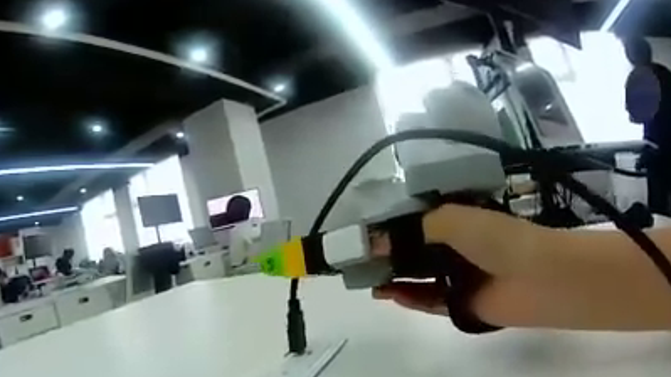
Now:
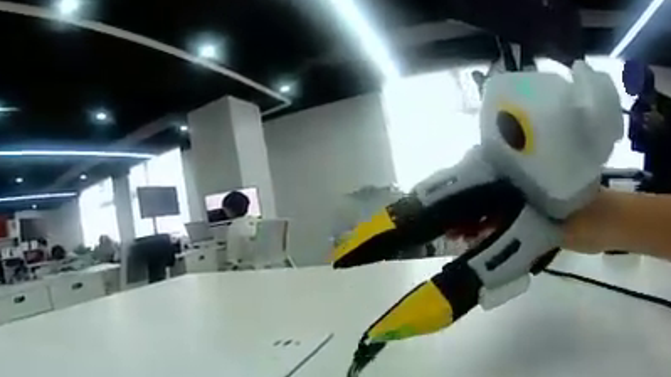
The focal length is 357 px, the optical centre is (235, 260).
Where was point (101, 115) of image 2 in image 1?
[97, 127]
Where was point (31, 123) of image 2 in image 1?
[27, 140]
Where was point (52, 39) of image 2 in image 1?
[44, 55]
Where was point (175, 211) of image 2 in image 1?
[178, 218]
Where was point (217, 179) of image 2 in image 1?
[218, 183]
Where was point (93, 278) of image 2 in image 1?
[99, 291]
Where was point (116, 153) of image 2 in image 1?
[115, 165]
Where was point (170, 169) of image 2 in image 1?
[170, 176]
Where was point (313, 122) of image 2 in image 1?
[310, 119]
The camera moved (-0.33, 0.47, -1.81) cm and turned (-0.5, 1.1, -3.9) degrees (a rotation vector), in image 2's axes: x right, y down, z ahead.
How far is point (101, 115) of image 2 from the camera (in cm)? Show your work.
Same point in image 1: (97, 127)
Lens distortion: too large to triangulate
Depth ≈ 431.6 cm
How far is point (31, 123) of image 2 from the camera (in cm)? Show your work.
Same point in image 1: (27, 140)
Lens distortion: too large to triangulate
Depth ≈ 392.8 cm
